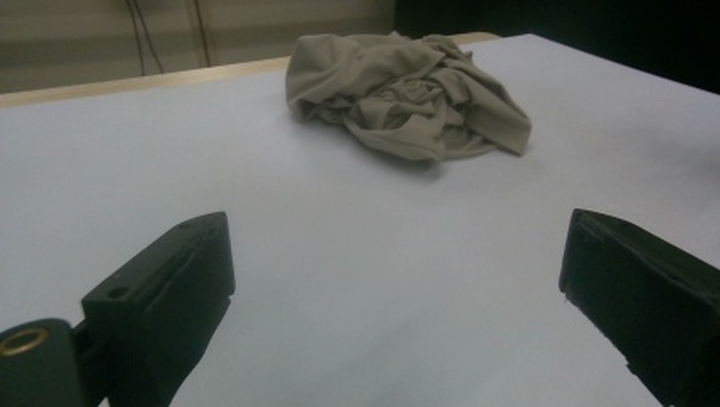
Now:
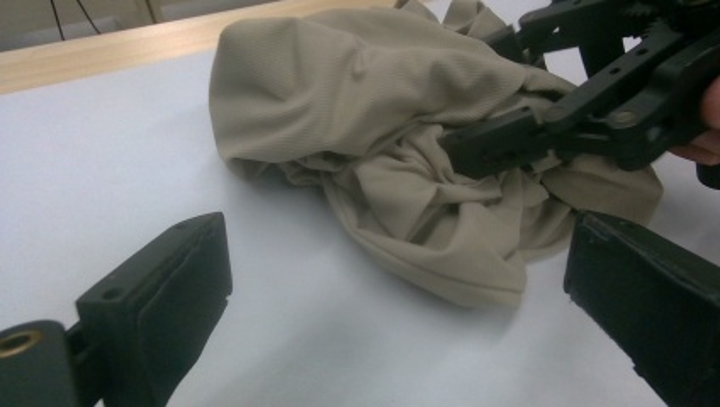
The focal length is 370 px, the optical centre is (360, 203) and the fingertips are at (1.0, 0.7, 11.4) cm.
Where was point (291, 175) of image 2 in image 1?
[326, 115]
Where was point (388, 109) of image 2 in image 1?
[374, 70]
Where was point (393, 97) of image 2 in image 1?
[376, 64]
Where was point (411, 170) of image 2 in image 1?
[386, 100]
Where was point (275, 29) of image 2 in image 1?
[322, 39]
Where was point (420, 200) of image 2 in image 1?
[386, 107]
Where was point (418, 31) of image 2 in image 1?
[393, 42]
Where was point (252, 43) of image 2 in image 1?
[311, 45]
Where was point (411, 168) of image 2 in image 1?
[386, 100]
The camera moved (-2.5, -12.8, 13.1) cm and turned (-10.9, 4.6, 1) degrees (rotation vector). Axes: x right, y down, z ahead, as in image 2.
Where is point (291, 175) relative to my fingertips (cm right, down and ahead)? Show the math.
Match in image 1: (326, 115)
Lens distortion: small
Without the rotation = (326, 115) rotated by (10.9, -4.6, -1) degrees = (290, 36)
Parallax in y = 36 - 175 = -139 px
Pixels from centre = 36 - 203 = -167 px
Depth = (focal length * move down - pixels from centre * move ahead) / parallax = (370 * (-12.8) - (-167) * 13.1) / (-139) = (-4736 - (-2187.7)) / (-139) = -2548.3 / (-139) = 18.3 cm
Right of the camera = (x - centre x) * depth / focal length = (291 - 360) * 18.3 / 370 = -3.4 cm
Down from the camera = (y - centre y) * depth / focal length = (175 - 203) * 18.3 / 370 = -1.4 cm
Offset = (right, down, depth) - fingertips = (-3.4, -1.4, 18.3) - (1.0, 0.7, 11.4) = (-4.4, -2.1, 6.9) cm
If I closed now, would that point be between the fingertips? no
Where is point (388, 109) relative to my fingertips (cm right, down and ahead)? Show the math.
Match in image 1: (374, 70)
Lens distortion: small
Without the rotation = (374, 70) rotated by (10.9, -4.6, -1) degrees = (341, -17)
Parallax in y = -17 - 109 = -126 px
Pixels from centre = -17 - 203 = -220 px
Depth = (focal length * move down - pixels from centre * move ahead) / parallax = (370 * (-12.8) - (-220) * 13.1) / (-126) = (-4736 - (-2882)) / (-126) = -1854 / (-126) = 14.7 cm
Right of the camera = (x - centre x) * depth / focal length = (388 - 360) * 14.7 / 370 = 1.1 cm
Down from the camera = (y - centre y) * depth / focal length = (109 - 203) * 14.7 / 370 = -3.7 cm
Offset = (right, down, depth) - fingertips = (1.1, -3.7, 14.7) - (1.0, 0.7, 11.4) = (0.1, -4.4, 3.3) cm
If I closed now, would that point be between the fingertips? no
